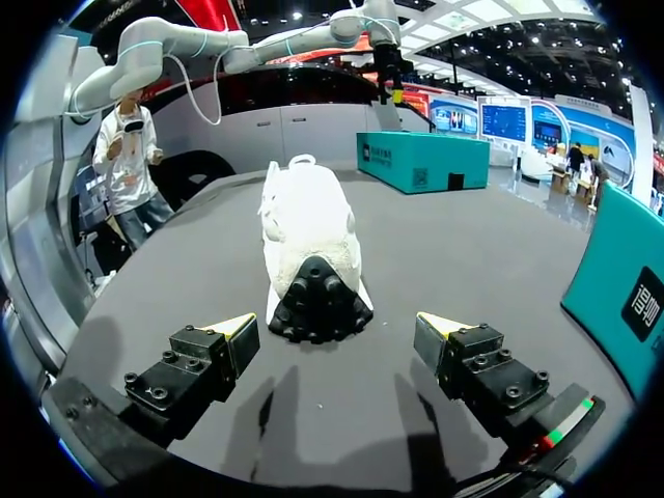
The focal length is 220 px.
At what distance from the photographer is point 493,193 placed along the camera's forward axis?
0.49 m

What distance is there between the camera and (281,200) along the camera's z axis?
0.13 metres

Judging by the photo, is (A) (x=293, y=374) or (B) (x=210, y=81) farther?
(B) (x=210, y=81)

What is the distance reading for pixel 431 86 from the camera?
474.4 cm

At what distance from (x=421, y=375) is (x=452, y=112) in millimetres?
7051

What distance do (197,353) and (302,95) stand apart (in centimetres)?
282.7

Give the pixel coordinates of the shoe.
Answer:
[312,244]

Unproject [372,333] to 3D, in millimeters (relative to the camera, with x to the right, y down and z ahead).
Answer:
(29, 77, 166)

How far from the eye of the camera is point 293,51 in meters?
0.49

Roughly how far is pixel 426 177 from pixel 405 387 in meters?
0.46

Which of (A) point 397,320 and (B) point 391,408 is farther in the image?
(A) point 397,320

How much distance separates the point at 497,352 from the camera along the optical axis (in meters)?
0.06

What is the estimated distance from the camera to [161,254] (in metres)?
0.30

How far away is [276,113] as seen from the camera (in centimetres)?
224.5

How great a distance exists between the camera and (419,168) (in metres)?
0.46

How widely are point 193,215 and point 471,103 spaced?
7.67 metres

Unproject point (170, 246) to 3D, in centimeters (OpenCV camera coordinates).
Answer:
(-31.2, 1.5, 32.8)

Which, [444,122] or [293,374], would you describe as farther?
[444,122]
